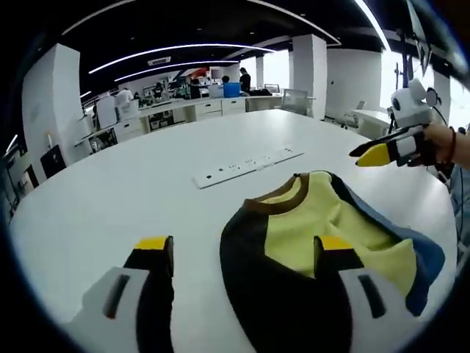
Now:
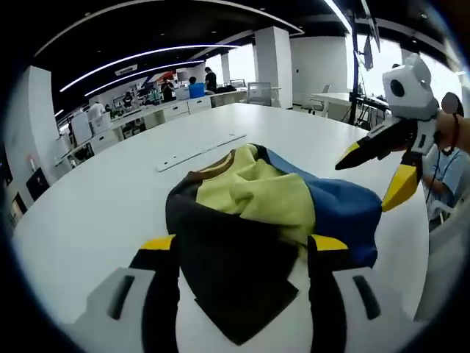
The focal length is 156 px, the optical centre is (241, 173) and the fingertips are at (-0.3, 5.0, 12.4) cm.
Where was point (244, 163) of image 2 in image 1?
[325, 200]
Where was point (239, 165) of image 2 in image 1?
[317, 202]
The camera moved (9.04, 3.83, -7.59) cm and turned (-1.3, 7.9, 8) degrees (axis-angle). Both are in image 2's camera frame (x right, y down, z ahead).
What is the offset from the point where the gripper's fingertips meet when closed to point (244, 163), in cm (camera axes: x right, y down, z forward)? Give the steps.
Match in image 1: (325, 200)
Lens distortion: too large to triangulate
Depth ≈ 30.0 cm
Right of the camera ≈ 0.4 cm
Down from the camera ≈ -1.9 cm
Offset = (right, down, depth) − fingertips = (0.4, -1.9, 30.0) − (-0.3, 5.0, 12.4) = (0.7, -6.9, 17.6) cm
Is that point where the fingertips would close? no
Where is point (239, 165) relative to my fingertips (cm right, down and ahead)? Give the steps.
Match in image 1: (317, 202)
Lens distortion: too large to triangulate
Depth ≈ 30.6 cm
Right of the camera ≈ -0.6 cm
Down from the camera ≈ -1.5 cm
Offset = (right, down, depth) − fingertips = (-0.6, -1.5, 30.6) − (-0.3, 5.0, 12.4) = (-0.3, -6.5, 18.2) cm
Is that point where the fingertips would close? no
